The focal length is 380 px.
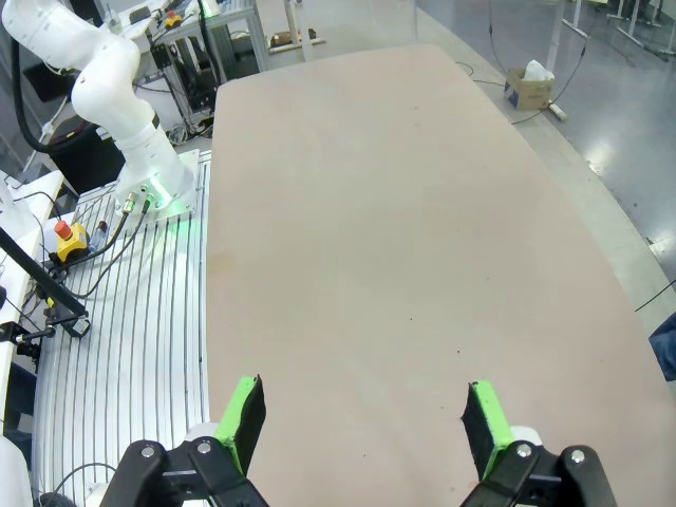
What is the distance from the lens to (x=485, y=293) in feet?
1.580

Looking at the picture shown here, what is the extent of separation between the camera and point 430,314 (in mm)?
476

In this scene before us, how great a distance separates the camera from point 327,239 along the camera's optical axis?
1.848 feet

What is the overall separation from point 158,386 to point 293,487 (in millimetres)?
365

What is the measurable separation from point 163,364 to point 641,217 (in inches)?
87.60

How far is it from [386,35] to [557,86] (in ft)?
5.036

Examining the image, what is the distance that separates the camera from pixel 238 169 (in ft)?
2.246

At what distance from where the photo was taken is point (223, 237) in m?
0.594

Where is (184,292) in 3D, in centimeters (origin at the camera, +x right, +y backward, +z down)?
(-31.2, -71.8, 5.2)

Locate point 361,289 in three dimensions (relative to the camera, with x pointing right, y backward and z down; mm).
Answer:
(30, -509, 32)

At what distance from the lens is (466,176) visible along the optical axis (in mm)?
603

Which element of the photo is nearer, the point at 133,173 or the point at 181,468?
the point at 181,468

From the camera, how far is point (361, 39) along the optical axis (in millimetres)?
2935

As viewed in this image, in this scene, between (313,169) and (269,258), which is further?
(313,169)

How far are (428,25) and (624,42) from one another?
7.724ft

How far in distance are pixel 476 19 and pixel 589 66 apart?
4.186 feet

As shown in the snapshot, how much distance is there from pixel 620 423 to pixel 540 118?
7.502 ft

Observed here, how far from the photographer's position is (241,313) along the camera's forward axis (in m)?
0.510

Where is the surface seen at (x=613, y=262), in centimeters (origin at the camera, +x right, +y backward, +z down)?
(129.4, -146.3, -1.8)

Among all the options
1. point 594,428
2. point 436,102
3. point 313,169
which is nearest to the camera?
point 594,428

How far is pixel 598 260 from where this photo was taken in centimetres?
48.3

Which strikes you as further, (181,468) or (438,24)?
(438,24)

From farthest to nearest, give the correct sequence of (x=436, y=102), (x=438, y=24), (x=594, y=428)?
(x=438, y=24)
(x=436, y=102)
(x=594, y=428)
